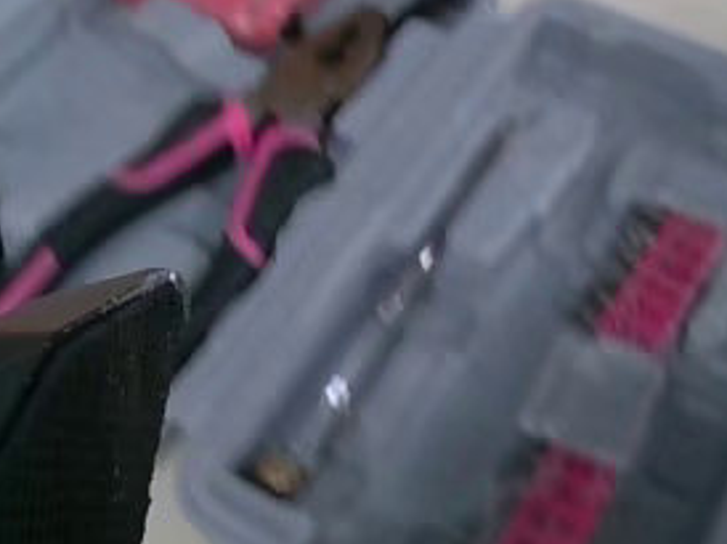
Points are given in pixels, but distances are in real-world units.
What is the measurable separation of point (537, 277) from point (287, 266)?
67mm

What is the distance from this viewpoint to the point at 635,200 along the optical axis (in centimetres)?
28.9

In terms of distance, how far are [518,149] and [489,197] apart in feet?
0.065

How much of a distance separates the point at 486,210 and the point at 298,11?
99mm

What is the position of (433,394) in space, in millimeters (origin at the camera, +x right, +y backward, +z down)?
(18, -265, 31)

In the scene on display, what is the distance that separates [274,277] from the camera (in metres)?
0.273

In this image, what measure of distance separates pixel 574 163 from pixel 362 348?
8.4cm

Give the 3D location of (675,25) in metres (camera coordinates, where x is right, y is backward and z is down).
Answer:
(0.109, -0.354, -0.086)

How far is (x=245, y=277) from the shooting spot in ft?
0.910

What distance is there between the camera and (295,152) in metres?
0.298

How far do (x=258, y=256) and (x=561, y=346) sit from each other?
0.270 feet

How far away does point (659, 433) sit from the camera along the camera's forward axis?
0.854 ft

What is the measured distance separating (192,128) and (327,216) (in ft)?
0.168

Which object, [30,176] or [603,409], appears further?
[30,176]

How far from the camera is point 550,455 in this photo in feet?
0.803

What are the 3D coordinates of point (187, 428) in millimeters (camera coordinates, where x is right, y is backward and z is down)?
(-41, -250, 36)

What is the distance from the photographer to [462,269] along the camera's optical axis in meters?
0.282

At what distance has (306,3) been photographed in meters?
0.338

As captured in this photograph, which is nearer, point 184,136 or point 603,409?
point 603,409

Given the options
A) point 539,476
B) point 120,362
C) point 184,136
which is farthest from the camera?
point 184,136

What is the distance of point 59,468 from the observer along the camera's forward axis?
7.4cm

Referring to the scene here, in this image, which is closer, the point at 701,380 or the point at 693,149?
the point at 701,380

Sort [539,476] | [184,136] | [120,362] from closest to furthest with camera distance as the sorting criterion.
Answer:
[120,362]
[539,476]
[184,136]
